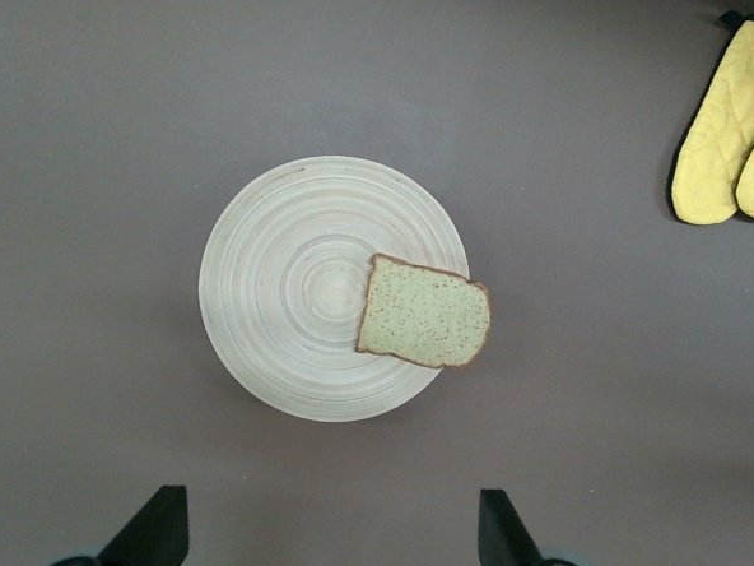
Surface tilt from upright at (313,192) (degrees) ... 67°
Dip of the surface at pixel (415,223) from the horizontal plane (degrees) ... 21°
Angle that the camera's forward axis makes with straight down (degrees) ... 9°
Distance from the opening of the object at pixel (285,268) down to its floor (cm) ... 3.0 cm
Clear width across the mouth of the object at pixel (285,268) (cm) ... 27.6 cm
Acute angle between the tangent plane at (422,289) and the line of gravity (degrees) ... 74°
